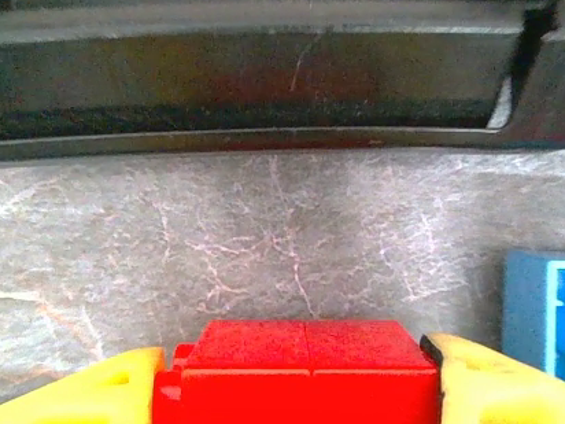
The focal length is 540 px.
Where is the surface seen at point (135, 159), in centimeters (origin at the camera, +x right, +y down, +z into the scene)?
(-3.3, -1.2, 11.9)

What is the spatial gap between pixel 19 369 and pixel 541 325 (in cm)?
10.8

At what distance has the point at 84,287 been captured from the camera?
12.0 centimetres

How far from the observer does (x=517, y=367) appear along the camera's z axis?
3.16 inches

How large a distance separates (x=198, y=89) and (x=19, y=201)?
0.060 meters

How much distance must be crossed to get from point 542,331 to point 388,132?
0.049 metres

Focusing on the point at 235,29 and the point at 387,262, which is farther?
the point at 387,262

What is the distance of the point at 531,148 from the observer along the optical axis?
90 millimetres

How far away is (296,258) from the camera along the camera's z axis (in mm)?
121

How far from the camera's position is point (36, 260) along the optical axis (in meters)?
0.120

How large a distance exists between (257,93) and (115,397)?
0.158ft

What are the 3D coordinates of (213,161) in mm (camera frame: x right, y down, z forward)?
(-15, -11, 120)

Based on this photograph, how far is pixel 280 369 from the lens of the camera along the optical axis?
2.97 inches

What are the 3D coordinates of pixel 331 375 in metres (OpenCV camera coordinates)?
(0.007, 0.022, 0.075)

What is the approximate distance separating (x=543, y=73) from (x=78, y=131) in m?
0.073

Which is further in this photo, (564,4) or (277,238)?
(277,238)

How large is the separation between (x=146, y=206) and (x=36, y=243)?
0.025m

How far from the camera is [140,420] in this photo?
7.2 cm

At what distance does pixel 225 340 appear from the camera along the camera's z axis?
0.293 feet

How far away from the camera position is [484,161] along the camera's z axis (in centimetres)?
12.0

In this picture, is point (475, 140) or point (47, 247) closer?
point (475, 140)
